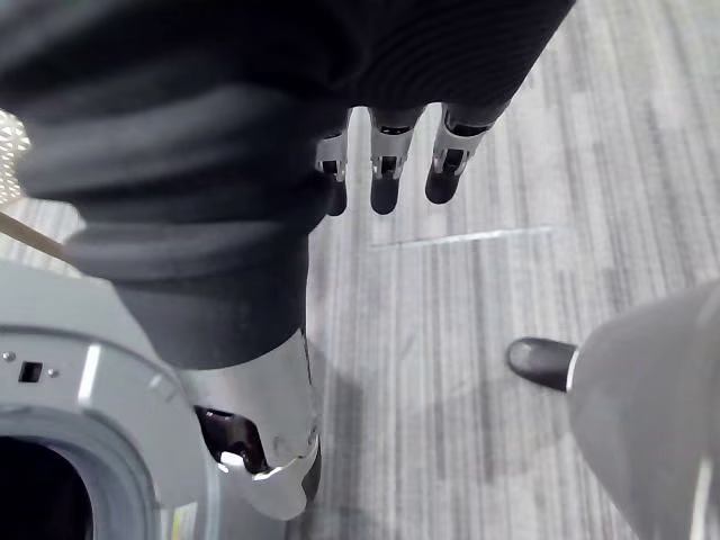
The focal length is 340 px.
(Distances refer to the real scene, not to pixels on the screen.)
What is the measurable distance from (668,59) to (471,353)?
623 millimetres

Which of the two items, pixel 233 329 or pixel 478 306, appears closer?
pixel 233 329

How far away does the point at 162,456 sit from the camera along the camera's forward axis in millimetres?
367

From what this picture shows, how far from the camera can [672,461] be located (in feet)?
0.60

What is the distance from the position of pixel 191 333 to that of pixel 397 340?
0.57 meters

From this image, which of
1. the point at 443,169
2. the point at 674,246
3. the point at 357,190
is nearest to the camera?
the point at 443,169

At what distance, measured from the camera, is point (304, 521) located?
0.58 metres

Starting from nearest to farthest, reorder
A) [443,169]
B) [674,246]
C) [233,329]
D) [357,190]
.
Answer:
1. [233,329]
2. [443,169]
3. [674,246]
4. [357,190]

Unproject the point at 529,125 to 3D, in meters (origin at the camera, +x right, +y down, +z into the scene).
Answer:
(0.332, -0.293, 0.635)

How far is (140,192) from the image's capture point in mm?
47

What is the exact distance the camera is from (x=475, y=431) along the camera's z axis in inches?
20.61

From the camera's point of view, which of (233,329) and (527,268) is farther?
(527,268)

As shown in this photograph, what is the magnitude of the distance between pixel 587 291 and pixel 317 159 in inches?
21.87

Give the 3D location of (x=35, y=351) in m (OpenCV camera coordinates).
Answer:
(-0.262, 0.058, 0.279)

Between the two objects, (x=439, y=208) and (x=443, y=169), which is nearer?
(x=443, y=169)

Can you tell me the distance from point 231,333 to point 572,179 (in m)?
0.68

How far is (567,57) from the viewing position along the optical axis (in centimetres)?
64.8

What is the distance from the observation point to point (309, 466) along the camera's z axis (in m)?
0.09

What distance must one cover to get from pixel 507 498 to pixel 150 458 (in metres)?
0.47

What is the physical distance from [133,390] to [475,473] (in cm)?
47.2

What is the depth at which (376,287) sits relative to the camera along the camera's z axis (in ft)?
2.13

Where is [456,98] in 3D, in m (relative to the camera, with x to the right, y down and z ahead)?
(0.027, -0.047, 0.086)

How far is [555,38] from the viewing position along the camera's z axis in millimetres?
670
